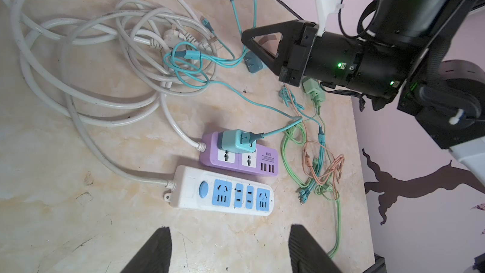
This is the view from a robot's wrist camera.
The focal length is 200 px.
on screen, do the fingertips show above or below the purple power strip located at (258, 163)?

below

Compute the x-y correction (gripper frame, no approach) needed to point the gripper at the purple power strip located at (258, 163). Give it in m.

right by 0.057, down by 0.133

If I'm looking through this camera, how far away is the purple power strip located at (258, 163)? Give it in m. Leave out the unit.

0.360

